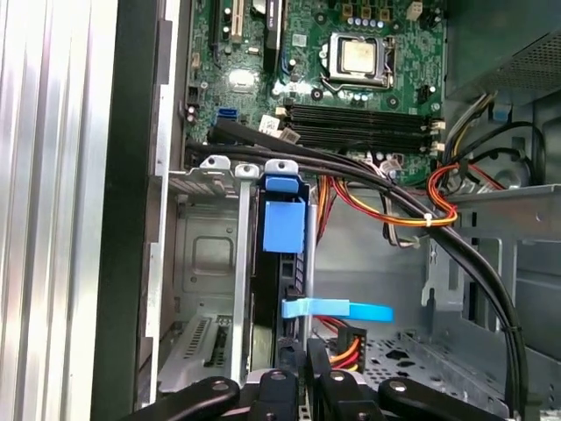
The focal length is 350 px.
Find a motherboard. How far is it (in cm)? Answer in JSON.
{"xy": [342, 74], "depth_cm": 32.6}
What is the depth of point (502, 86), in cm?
31.3
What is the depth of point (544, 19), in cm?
23.2
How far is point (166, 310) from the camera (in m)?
0.277
